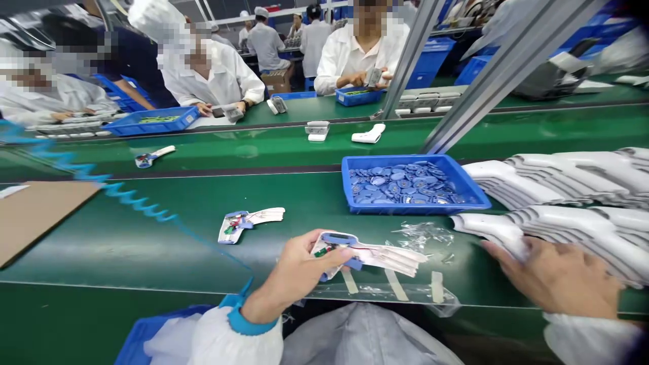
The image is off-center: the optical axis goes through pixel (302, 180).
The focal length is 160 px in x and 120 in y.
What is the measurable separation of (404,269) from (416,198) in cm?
19.4

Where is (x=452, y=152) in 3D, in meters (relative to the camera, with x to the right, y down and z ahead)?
(0.836, -0.204, 0.883)

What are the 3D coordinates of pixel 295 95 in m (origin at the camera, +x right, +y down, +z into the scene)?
(-0.066, -1.056, 1.485)

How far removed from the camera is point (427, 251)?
0.296 m

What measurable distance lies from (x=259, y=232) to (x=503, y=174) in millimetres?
538

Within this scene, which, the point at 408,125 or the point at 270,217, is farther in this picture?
the point at 408,125

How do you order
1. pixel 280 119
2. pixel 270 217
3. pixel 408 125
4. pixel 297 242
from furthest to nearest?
pixel 280 119 > pixel 408 125 > pixel 270 217 > pixel 297 242

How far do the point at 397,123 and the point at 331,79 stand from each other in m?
0.534

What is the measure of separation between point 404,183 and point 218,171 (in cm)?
61.5

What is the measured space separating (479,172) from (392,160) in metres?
0.166

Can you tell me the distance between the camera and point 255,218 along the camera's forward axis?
36.6 centimetres

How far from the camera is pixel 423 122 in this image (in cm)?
63.0

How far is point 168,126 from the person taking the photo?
29.09 inches

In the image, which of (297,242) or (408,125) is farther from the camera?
(408,125)

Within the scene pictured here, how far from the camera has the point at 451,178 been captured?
0.350m

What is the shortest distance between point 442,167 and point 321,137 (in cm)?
37.8

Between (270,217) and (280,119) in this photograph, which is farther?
(280,119)

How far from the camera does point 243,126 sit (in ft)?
2.414

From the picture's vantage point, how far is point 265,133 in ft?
4.141

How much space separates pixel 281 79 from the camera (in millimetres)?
2428

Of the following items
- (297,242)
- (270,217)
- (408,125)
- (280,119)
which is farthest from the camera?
(280,119)

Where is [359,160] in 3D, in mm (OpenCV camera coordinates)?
(145, -66, 407)

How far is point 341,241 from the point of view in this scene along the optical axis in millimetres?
221
